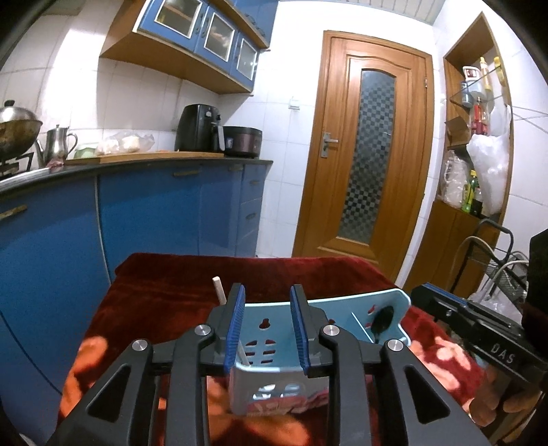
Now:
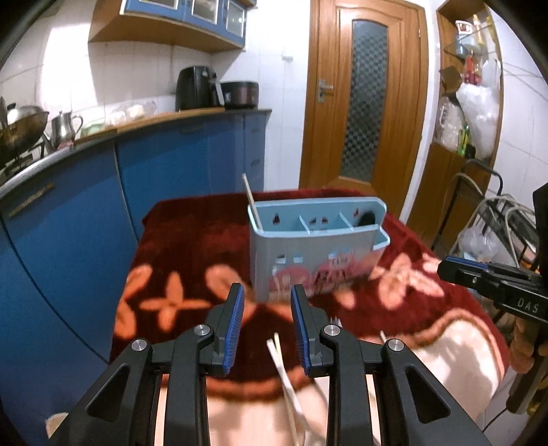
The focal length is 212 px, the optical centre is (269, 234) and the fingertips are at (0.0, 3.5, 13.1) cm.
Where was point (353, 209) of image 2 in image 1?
[368, 305]
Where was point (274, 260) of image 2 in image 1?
[257, 388]
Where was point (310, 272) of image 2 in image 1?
[305, 397]
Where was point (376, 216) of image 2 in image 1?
[395, 309]
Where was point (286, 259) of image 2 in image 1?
[274, 387]
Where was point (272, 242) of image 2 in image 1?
[256, 375]
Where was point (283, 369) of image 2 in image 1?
out of view
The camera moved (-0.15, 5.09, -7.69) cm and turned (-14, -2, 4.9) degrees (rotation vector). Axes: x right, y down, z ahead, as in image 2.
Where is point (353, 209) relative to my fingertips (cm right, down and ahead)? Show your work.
In image 1: (368, 305)
Lens distortion: too large to triangulate
Depth by eye: about 28.1 cm
Right of the camera: about 11.8 cm
Down from the camera: about -3.6 cm
From the fingertips = (right, down, depth) - fingertips = (11.8, -3.6, 28.1) - (0.0, 3.5, 13.1) = (11.8, -7.1, 15.0) cm
Between the fingers? no
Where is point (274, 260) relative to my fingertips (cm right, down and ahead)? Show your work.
In image 1: (257, 388)
Lens distortion: too large to triangulate
Depth by eye: about 22.0 cm
Right of the camera = (x - centre x) * depth / focal length = (274 - 269) * 22.0 / 212 = 0.5 cm
Down from the camera = (y - centre y) * depth / focal length = (260 - 234) * 22.0 / 212 = 2.7 cm
From the fingertips = (right, down, depth) - fingertips = (0.5, 2.7, 22.0) - (0.0, 3.5, 13.1) = (0.5, -0.8, 8.9) cm
Between the fingers? no
